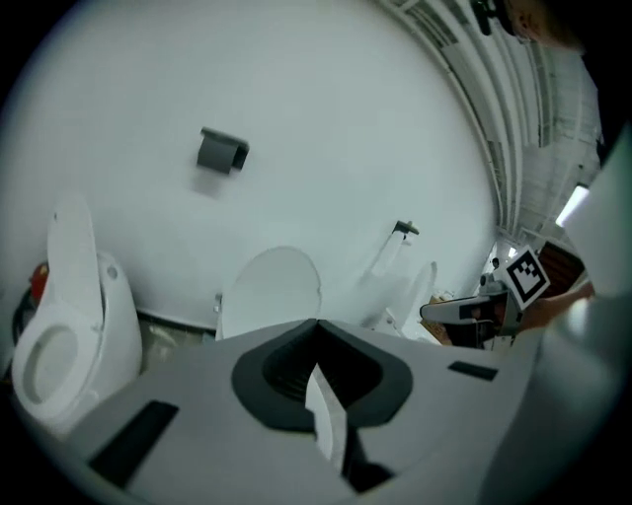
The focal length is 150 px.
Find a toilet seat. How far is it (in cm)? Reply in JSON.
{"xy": [277, 288], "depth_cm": 48.5}
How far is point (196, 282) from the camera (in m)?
0.633
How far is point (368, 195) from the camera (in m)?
0.770
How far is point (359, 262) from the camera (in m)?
0.930
